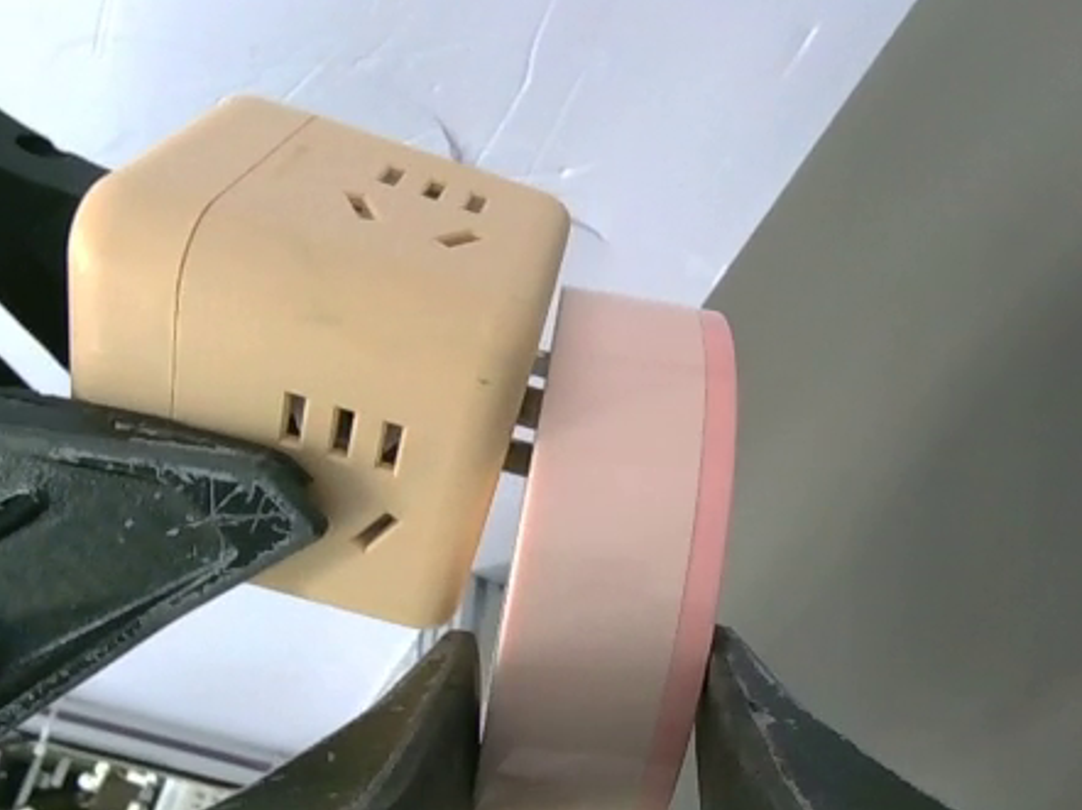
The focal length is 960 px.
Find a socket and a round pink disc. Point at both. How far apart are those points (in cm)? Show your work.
Socket: pixel (304, 285), depth ~ 11.3 cm
Round pink disc: pixel (620, 561), depth ~ 12.3 cm
Offset across the image ~ 5.0 cm
Depth offset = 12.3 - 11.3 = 1.0 cm
Distance = sqrt(offset across the image**2 + depth offset**2) = sqrt(5.0**2 + 1.0**2) = 5.1 cm
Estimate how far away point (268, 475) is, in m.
0.12
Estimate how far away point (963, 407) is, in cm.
25.8
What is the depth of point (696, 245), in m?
0.51
